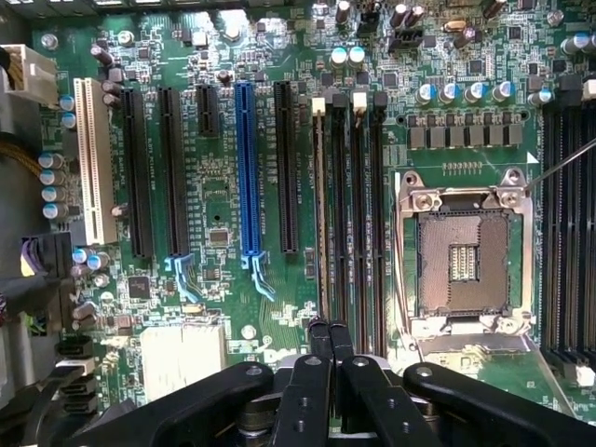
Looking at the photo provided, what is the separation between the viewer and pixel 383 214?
0.199 m

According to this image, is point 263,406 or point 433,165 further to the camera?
point 433,165

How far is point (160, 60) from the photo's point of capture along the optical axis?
0.650ft

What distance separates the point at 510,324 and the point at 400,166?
0.107 m

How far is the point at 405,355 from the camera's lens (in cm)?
20.7

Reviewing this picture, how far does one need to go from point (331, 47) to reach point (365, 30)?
0.77 inches

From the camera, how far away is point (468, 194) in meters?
0.199

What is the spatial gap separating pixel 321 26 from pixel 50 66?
147 mm

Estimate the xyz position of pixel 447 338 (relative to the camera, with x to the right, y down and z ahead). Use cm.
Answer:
(8.3, 6.1, 20.2)

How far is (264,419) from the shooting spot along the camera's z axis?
0.098 meters

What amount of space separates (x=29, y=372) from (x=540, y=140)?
12.21 inches

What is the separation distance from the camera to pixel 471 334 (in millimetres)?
200

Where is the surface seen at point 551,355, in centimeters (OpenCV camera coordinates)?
(14.0, 7.0, 19.9)

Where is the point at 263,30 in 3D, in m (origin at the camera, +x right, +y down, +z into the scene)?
(-0.018, -0.106, 0.196)

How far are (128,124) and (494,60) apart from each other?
0.198 meters

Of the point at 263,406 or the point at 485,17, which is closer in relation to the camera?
the point at 263,406

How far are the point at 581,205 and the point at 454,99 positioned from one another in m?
0.091

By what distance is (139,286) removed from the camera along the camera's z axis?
0.681 feet

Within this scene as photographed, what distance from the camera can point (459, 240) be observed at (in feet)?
0.657

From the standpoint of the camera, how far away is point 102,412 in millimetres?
211
